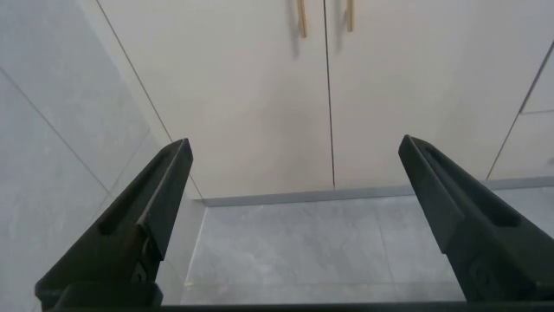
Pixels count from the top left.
Of the spot at (x=432, y=26) and the spot at (x=401, y=104), which sits deeper in the scene? Answer: The spot at (x=401, y=104).
Depth estimate for the spot at (x=32, y=80), please. Answer: 40.6 cm.
how far behind the cupboard doors located at (x=259, y=87), depth-wise, is the spot at (x=293, y=274)? Answer: 16.7 cm.
distance from camera to the spot at (x=431, y=102)? Answer: 60.3 cm.
what depth is the spot at (x=402, y=48) at Answer: 52.8 cm.
Guess how far the spot at (x=419, y=261) is from the lens. Answer: 72.3 cm.
